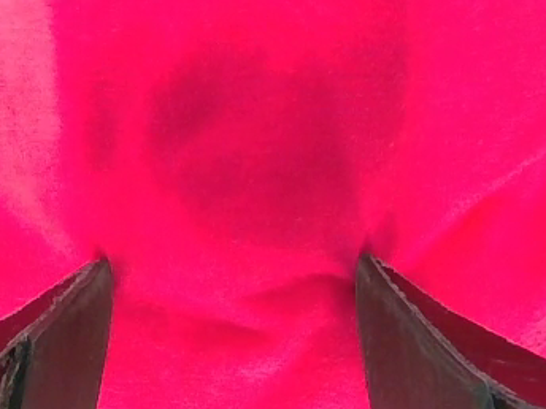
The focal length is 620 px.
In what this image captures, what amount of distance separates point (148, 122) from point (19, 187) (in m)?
0.032

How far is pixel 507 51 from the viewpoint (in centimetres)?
12.7

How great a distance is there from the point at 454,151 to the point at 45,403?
0.093 metres

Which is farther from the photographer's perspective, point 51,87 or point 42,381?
point 51,87

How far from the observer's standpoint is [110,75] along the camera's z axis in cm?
12.5

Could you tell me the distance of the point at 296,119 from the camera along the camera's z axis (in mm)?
131

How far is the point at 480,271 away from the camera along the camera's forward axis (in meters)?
0.146

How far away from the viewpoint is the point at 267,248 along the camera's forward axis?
13.7cm

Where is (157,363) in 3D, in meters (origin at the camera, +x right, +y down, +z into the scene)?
(-0.028, 0.038, 0.149)

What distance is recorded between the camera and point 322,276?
0.473 feet

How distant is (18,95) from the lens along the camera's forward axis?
12.5 cm

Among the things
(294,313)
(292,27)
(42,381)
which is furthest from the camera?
(294,313)

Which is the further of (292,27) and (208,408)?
(208,408)

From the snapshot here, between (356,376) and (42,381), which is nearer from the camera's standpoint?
(42,381)

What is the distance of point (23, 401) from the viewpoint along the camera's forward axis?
0.088m

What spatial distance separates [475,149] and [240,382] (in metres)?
0.076

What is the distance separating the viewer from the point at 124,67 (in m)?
0.125

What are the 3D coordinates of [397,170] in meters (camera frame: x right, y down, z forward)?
(0.026, -0.007, 0.134)

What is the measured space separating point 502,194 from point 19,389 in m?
0.107

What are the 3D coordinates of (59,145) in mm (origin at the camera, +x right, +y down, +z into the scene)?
(-45, -13, 129)

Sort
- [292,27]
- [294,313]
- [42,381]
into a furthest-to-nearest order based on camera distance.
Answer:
[294,313] → [292,27] → [42,381]

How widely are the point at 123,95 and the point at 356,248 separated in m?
0.061

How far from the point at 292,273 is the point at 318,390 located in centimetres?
3.2
